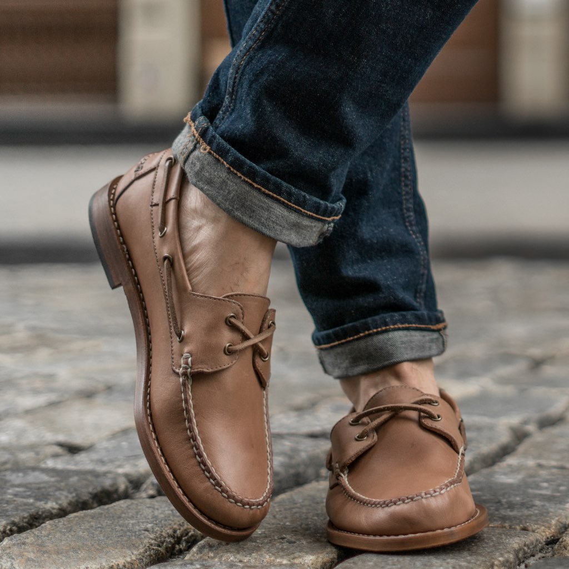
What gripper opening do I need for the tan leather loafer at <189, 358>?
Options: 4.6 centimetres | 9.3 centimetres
9.3 centimetres
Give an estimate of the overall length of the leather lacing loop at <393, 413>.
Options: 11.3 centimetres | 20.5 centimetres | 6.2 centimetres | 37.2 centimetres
6.2 centimetres
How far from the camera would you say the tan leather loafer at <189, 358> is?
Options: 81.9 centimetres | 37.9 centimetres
81.9 centimetres
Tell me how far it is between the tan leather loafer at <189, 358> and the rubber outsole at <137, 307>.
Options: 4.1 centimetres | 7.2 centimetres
7.2 centimetres
